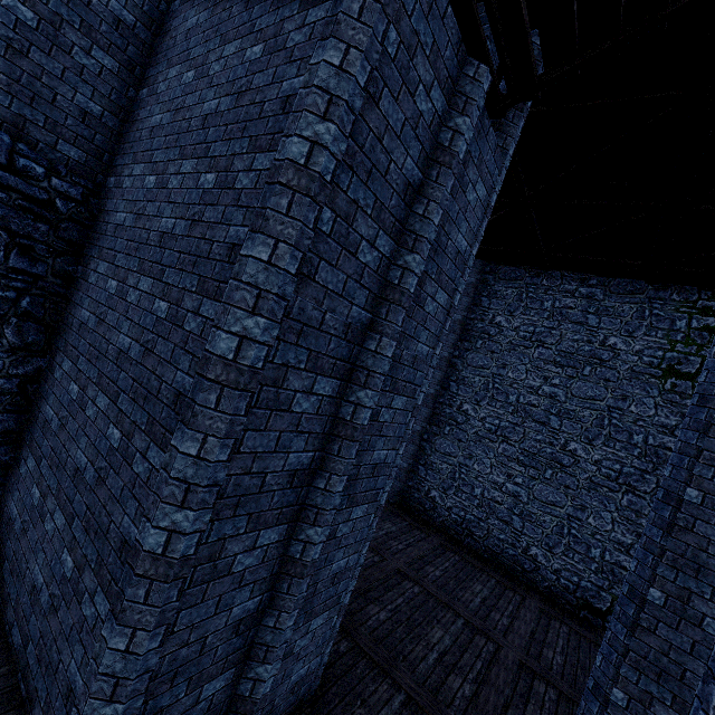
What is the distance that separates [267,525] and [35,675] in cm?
328

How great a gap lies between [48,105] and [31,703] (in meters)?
7.48

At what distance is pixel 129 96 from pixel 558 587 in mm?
15411

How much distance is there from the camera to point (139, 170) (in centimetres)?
513

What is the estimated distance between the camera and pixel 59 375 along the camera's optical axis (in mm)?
5219

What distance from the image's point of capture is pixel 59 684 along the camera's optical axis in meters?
3.54

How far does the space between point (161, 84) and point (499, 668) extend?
38.3 feet

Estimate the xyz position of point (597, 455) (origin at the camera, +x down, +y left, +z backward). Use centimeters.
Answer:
(292, -716, -1069)

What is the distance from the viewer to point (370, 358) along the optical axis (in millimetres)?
3650

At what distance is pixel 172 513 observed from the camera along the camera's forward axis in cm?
259

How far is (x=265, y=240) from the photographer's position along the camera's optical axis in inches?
102

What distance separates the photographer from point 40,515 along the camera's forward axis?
15.1 feet

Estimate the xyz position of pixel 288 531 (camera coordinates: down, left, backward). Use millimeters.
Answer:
(1734, 686, -3568)

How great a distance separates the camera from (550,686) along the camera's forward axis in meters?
6.96

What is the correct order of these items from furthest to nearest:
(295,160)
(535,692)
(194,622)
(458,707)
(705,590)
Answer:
(535,692) > (458,707) > (705,590) > (194,622) > (295,160)

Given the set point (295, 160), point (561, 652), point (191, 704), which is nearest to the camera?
point (295, 160)

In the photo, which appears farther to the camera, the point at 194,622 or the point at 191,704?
the point at 191,704

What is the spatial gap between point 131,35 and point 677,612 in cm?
1166

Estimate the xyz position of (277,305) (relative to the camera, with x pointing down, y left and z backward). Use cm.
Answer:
(-39, 60, -267)

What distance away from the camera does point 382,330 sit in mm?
3670

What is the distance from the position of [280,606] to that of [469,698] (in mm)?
4760

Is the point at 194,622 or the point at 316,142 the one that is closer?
the point at 316,142

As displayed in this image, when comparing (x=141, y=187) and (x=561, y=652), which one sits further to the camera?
(x=561, y=652)
